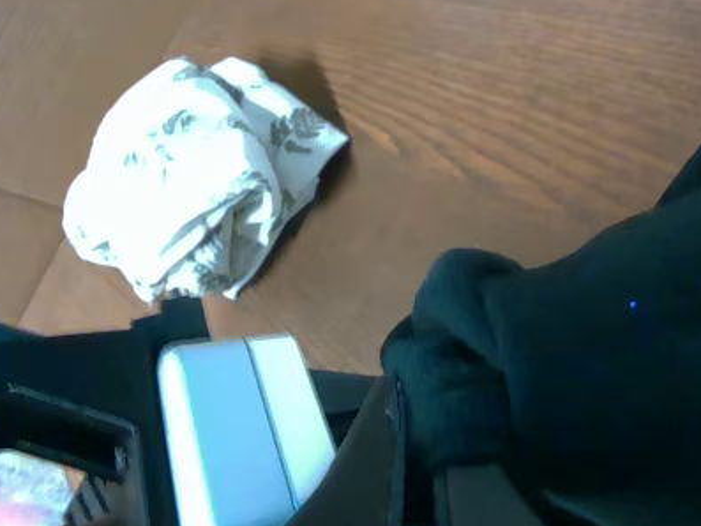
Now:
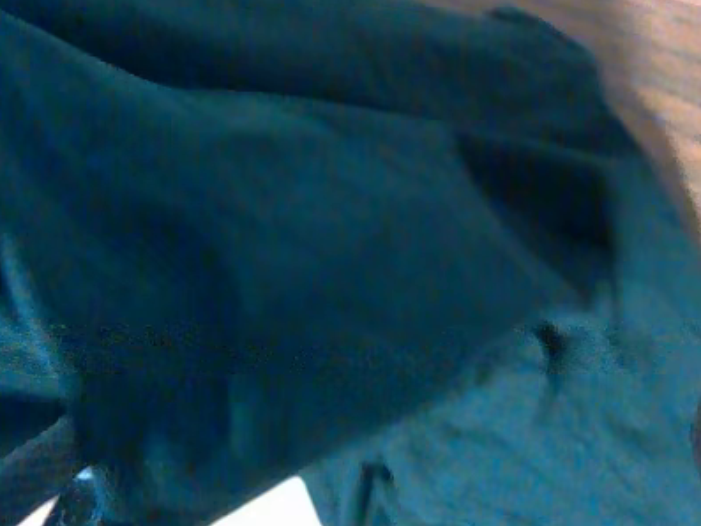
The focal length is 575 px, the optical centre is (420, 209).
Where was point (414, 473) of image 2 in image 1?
out of view
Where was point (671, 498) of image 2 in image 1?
out of view
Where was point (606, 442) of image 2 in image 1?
out of view
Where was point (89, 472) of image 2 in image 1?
on the gripper
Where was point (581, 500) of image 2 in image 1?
out of view
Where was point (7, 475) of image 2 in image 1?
on the gripper
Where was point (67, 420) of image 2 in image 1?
on the gripper
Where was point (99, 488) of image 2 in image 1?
on the gripper
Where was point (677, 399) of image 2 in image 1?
out of view
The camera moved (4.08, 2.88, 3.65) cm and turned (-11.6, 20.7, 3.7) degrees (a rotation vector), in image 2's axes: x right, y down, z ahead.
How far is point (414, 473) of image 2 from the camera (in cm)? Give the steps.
Same point in image 1: out of view, so can't triangulate
Estimated depth ≈ 27.5 cm
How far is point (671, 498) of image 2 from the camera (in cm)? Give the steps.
Same point in image 1: out of view, so can't triangulate
Estimated depth ≈ 25.0 cm
